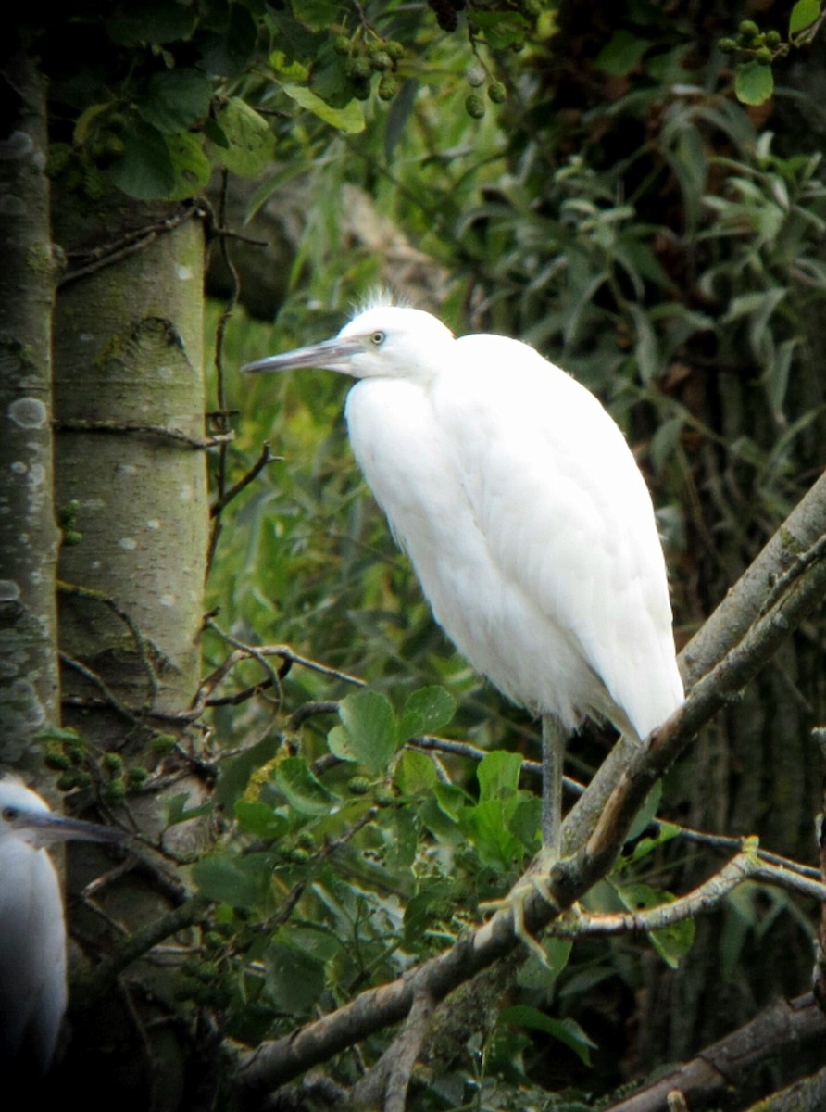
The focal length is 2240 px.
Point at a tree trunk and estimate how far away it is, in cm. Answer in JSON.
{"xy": [134, 588], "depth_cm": 156.6}
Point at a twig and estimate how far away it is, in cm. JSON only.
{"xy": [143, 430], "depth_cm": 157.7}
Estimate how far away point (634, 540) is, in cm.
178.8
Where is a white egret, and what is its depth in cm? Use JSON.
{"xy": [515, 518], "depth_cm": 179.2}
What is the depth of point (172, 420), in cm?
159.7
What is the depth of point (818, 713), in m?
2.163
